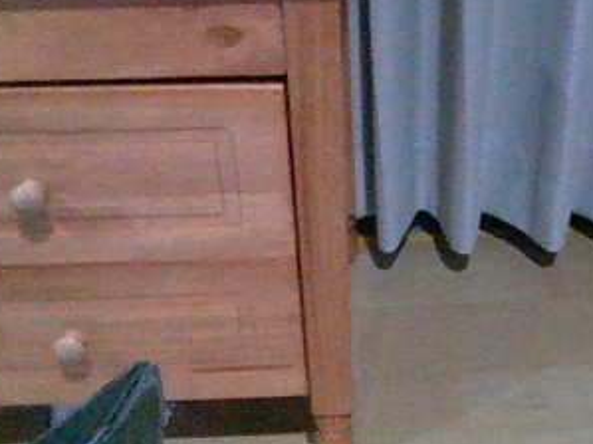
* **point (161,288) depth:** 0.657 m.
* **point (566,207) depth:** 0.935 m.
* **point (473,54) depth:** 0.853 m.
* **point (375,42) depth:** 0.861 m.
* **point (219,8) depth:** 0.543 m.
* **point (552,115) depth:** 0.881 m.
